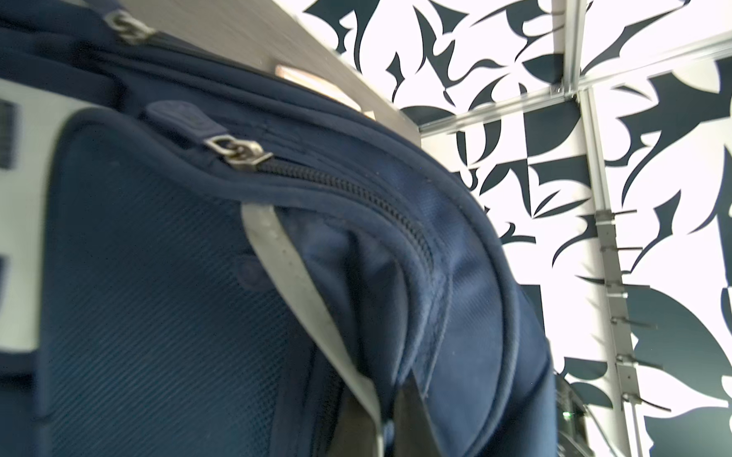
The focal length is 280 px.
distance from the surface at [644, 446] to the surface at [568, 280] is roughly 344 millimeters
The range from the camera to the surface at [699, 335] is 553 millimeters.
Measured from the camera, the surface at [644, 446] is 587 millimeters away.
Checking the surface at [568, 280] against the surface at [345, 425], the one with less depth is the surface at [345, 425].
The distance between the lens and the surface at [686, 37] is 552 millimeters.
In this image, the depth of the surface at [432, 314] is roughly 92 millimeters.
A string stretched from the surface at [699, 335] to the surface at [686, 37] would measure 600 millimeters.
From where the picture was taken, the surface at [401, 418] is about 68 millimeters away.
